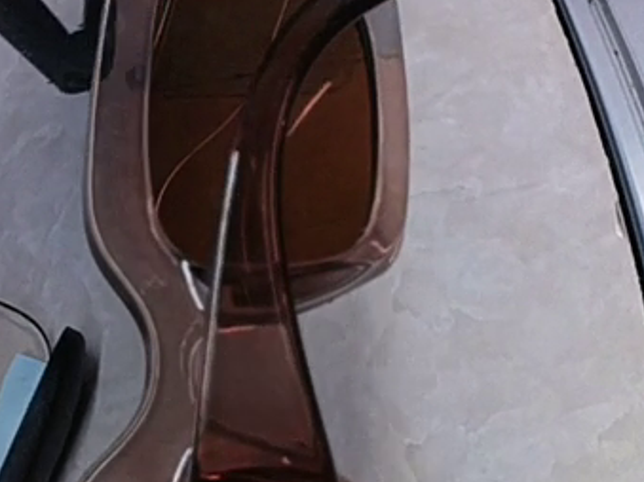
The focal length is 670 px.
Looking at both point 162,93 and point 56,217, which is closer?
point 162,93

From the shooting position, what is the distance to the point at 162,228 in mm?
84

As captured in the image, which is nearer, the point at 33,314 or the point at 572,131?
the point at 572,131

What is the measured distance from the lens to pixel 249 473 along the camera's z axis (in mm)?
72

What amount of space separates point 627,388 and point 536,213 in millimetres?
73

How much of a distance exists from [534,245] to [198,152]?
0.175 m

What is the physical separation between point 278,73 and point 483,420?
16.0cm

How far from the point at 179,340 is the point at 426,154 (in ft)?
0.686

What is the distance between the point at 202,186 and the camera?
0.088 m

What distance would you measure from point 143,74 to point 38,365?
0.231 metres

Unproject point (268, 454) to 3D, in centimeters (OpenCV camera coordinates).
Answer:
(-0.6, 2.4, 7.3)

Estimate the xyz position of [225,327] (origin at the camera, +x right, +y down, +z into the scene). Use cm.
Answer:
(-1.1, 1.0, 7.9)

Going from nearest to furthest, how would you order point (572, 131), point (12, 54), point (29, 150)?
point (572, 131), point (29, 150), point (12, 54)

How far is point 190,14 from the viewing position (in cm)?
9.6

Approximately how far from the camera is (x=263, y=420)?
75 mm

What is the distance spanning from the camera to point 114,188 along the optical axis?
3.37 inches

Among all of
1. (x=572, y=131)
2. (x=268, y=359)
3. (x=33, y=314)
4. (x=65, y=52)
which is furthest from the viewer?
(x=33, y=314)

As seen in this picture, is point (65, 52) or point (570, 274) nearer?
point (65, 52)

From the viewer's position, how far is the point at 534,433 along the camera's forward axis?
0.679 ft

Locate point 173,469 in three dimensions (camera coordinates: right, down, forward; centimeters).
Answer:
(-1.6, 2.6, 7.1)

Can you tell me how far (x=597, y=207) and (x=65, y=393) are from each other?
216 millimetres

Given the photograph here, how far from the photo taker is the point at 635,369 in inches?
7.98

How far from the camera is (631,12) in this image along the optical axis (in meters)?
0.263
